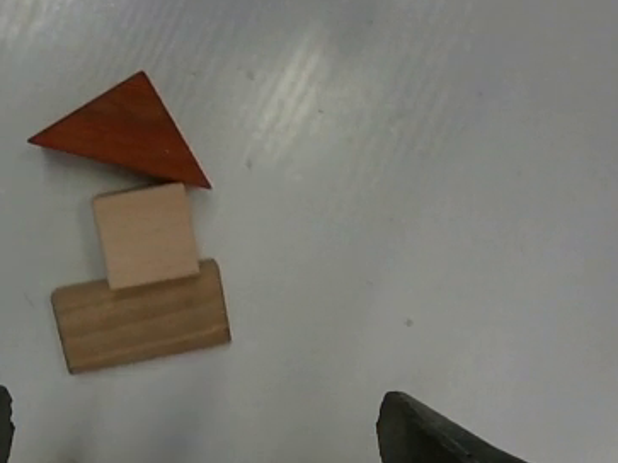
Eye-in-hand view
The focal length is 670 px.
(1) Assuming x increases rightward, does the reddish-brown wedge have a larger x-coordinate than the image's centre pixel?
Solution: no
(2) With pixel x increasing to the right, is the image centre's x minus the reddish-brown wedge's x-coordinate negative or positive?
Solution: positive
(3) Which side of the image, left or right, is nearer to the wood block tower?
Solution: left
